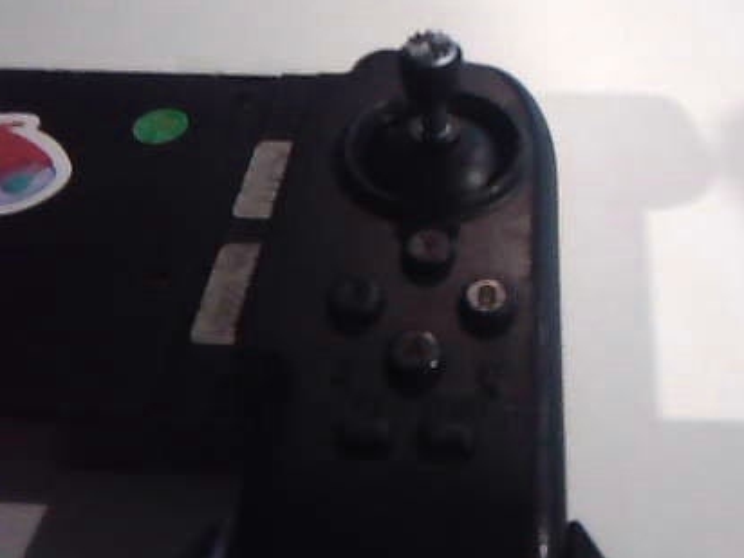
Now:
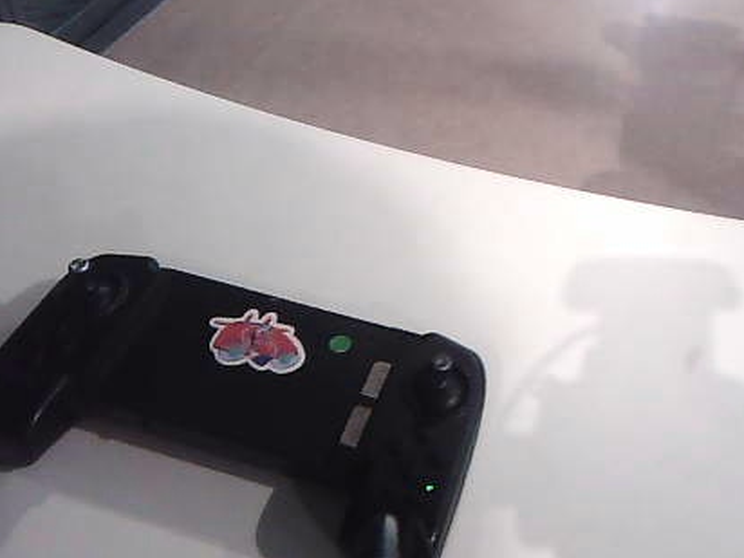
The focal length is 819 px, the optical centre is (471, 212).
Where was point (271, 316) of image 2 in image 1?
out of view
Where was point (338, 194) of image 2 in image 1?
out of view
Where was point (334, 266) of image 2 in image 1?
[142, 11]
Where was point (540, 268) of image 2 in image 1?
out of view
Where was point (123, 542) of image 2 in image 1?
out of view
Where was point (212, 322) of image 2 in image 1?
out of view
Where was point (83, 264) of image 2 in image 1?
out of view
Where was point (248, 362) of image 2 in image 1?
out of view
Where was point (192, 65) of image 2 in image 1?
out of view
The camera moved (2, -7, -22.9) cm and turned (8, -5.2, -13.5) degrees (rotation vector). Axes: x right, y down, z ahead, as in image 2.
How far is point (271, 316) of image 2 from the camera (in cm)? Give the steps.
Match in image 1: out of view, so can't triangulate
Depth by eye ≈ 40.2 cm
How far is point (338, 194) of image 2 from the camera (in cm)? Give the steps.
Match in image 1: out of view, so can't triangulate
Depth by eye ≈ 50.6 cm
